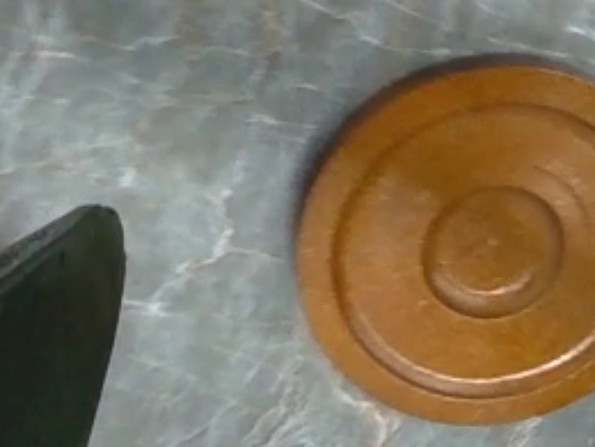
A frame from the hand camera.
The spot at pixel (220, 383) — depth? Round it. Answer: 30 cm.
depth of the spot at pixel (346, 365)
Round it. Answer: 28 cm.
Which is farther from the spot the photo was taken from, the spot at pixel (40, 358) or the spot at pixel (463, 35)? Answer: The spot at pixel (463, 35).
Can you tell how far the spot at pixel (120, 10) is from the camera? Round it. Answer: 25 cm.
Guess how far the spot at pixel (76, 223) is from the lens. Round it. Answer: 14 cm.
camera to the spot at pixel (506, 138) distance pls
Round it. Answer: 26 cm.
